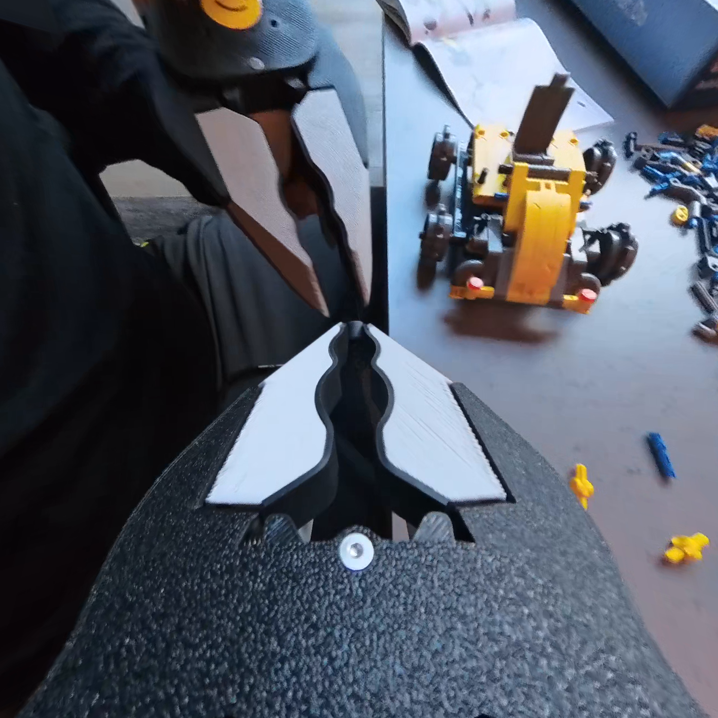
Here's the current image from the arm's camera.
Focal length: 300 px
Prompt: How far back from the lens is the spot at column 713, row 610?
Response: Roughly 14.5 cm.

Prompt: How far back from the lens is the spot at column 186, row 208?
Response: Roughly 117.8 cm.

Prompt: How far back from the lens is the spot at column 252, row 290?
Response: Roughly 30.4 cm.

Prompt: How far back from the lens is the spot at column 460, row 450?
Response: Roughly 7.5 cm.

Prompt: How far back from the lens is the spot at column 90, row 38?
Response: Roughly 21.2 cm.

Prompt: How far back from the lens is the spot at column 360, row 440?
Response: Roughly 18.9 cm.

